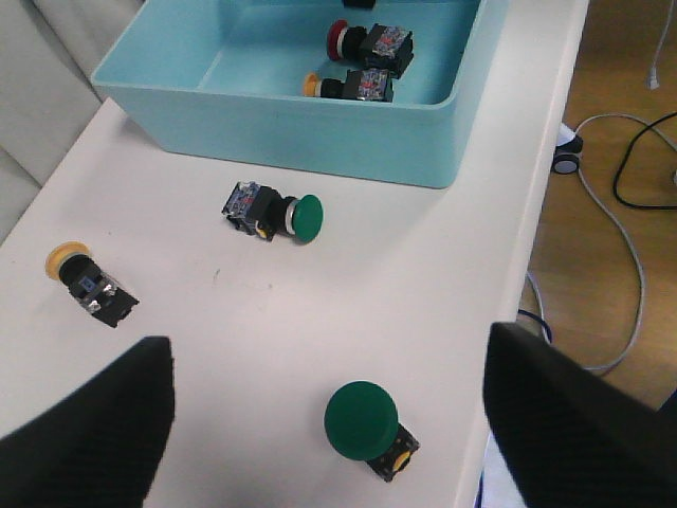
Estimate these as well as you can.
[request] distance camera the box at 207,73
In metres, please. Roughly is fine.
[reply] 0.56 m
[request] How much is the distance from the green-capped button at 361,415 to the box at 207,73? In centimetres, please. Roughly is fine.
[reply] 43 cm
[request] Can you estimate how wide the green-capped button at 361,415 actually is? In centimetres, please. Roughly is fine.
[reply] 4 cm
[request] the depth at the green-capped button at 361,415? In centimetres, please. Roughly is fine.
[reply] 26 cm
